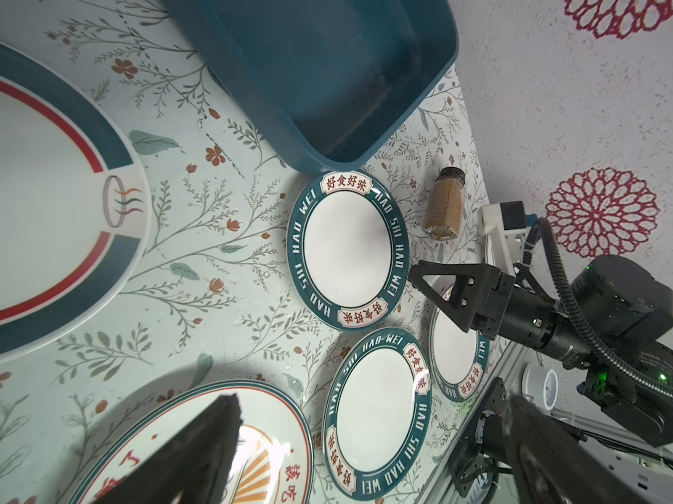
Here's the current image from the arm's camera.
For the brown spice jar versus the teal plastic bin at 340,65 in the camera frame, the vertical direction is down.
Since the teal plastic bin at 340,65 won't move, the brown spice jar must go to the left in the image to meet it.
